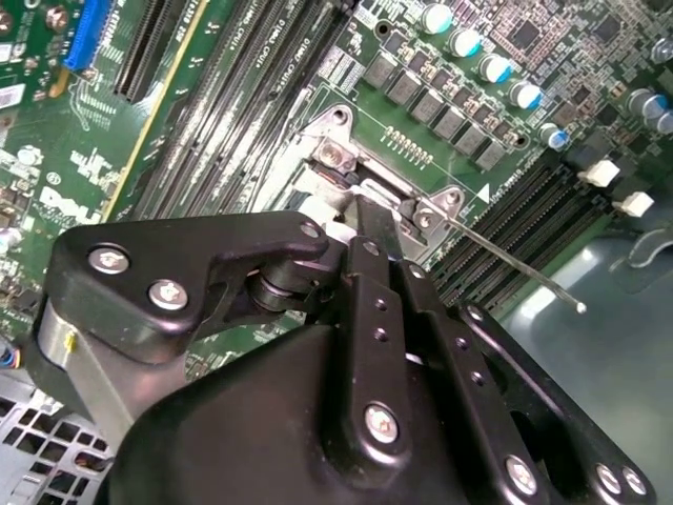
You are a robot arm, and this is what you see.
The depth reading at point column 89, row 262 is 2.8 inches.
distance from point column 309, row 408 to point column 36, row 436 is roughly 10.3 inches
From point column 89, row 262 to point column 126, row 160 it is 4.4 inches.
